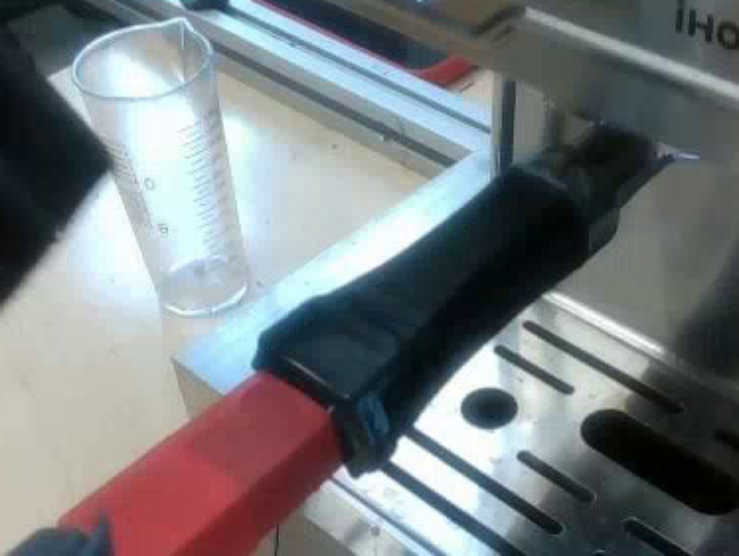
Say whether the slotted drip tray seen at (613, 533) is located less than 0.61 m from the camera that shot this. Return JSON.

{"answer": true}

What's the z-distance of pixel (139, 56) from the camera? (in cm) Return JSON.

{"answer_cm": 49.4}

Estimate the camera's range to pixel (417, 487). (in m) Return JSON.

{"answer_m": 0.371}

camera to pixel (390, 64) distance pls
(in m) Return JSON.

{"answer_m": 0.619}

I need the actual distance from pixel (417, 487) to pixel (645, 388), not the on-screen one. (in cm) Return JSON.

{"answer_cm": 8.4}

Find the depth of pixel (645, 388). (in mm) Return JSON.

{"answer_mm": 393}

